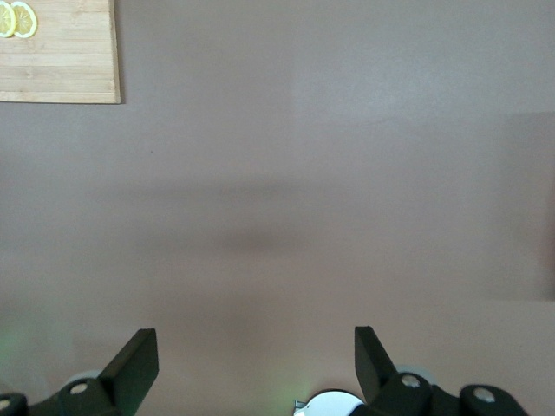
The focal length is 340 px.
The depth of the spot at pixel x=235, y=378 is seventy-three centimetres.
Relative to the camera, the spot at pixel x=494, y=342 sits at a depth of sixty-four centimetres.
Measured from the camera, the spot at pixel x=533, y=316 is sixty-two centimetres away.
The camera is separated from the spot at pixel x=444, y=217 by sixty centimetres.
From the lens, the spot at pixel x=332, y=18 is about fifty-five centimetres away.
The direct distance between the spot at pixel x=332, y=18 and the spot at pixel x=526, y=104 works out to thirty-five centimetres.
